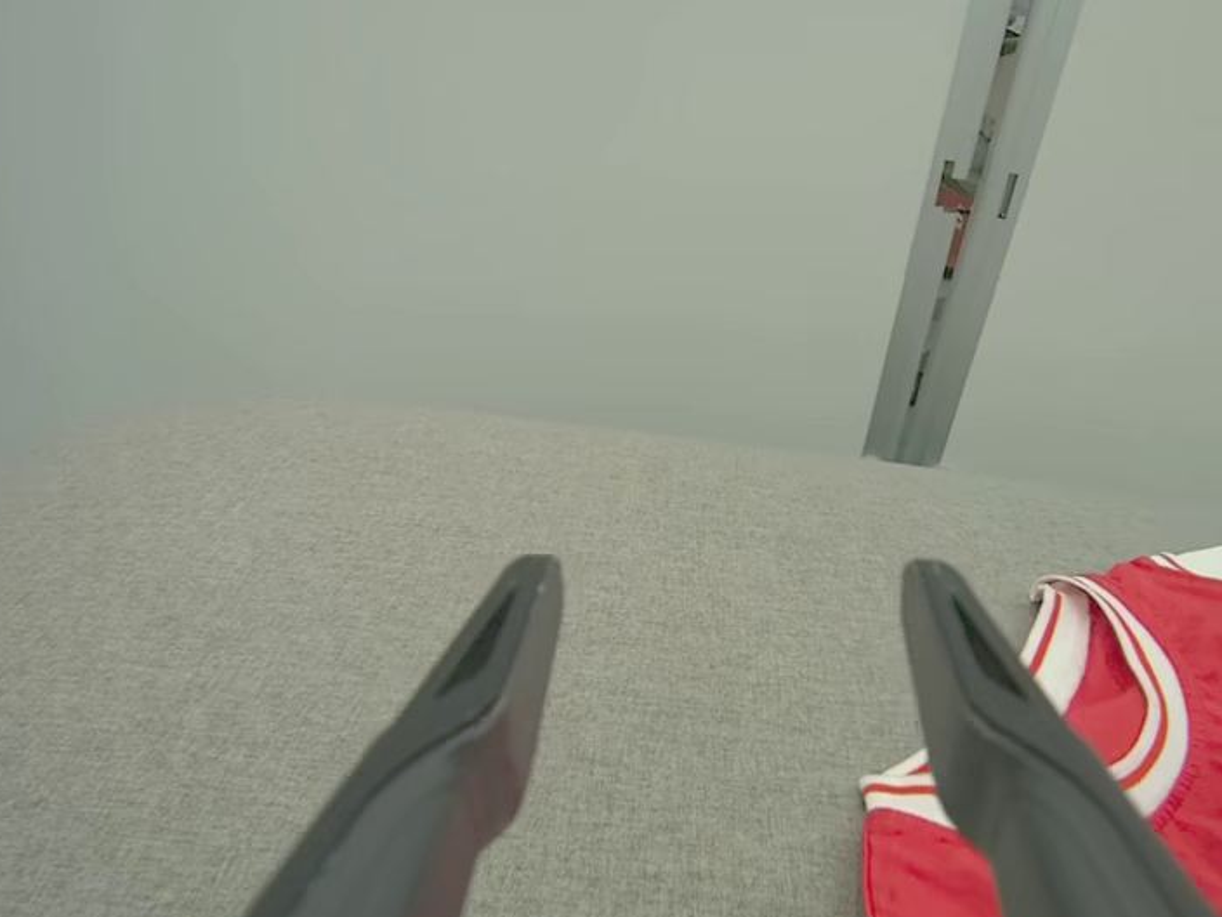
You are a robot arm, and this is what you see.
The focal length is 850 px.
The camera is 20.0cm above the table.
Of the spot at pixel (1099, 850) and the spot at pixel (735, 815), the spot at pixel (1099, 850) is higher.
